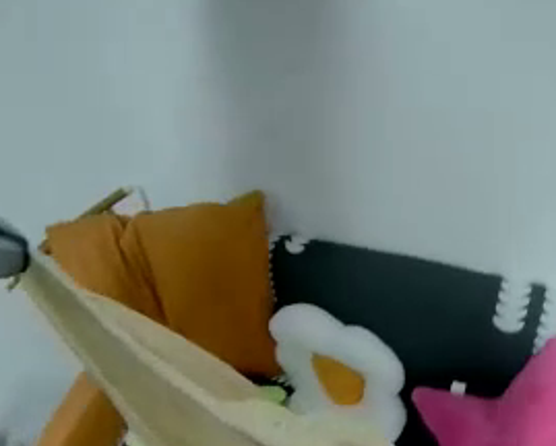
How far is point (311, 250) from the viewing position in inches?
23.47

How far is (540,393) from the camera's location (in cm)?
25.8

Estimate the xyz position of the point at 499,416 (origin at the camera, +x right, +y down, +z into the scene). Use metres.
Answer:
(0.280, 0.258, 0.290)

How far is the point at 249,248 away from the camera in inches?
24.54

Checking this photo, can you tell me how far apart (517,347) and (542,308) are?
71 millimetres

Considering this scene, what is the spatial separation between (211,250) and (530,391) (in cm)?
59.6

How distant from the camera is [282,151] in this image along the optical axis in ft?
1.87

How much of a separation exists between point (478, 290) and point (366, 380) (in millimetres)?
275

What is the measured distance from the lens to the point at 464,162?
1.179ft

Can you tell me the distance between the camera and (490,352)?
0.35 m

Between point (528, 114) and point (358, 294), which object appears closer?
point (528, 114)

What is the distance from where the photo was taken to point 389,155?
0.43m

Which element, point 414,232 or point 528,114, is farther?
point 414,232

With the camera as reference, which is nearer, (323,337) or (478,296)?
(478,296)

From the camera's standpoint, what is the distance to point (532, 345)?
31.1 centimetres

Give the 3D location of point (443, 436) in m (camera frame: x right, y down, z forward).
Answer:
(0.225, 0.320, 0.348)

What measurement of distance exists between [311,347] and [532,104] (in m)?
0.53

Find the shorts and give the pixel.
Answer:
[199, 385]
